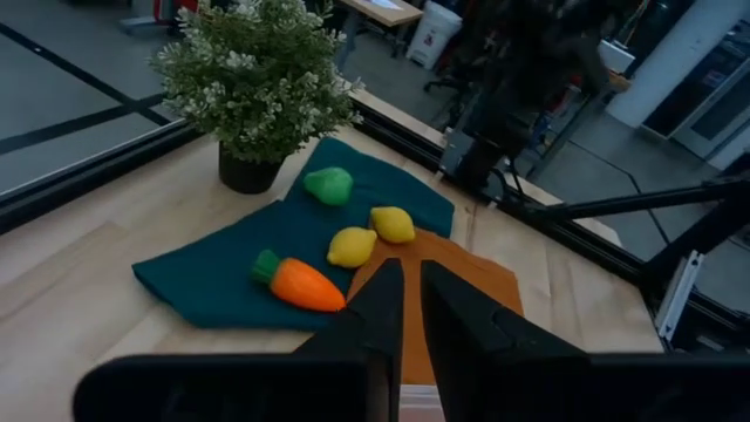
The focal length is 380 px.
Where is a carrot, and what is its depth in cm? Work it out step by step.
Pixel: (300, 286)
Endpoints: (290, 302), (308, 265)
Size in pixels = sqrt((308 - 290)**2 + (302 - 265)**2) = 41 px
Actual size ~ 3.6 cm
Depth = focal length * actual size / size in pixels = 380 * 3.6 / 41 = 33.4 cm
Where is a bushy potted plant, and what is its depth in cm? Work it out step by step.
Pixel: (256, 87)
Endpoints: (192, 122), (323, 27)
Size in pixels = sqrt((323 - 192)**2 + (122 - 27)**2) = 162 px
Actual size ~ 14.7 cm
Depth = focal length * actual size / size in pixels = 380 * 14.7 / 162 = 34.5 cm
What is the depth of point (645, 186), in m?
3.951
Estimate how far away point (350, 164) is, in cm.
57.6
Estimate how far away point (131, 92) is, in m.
2.063
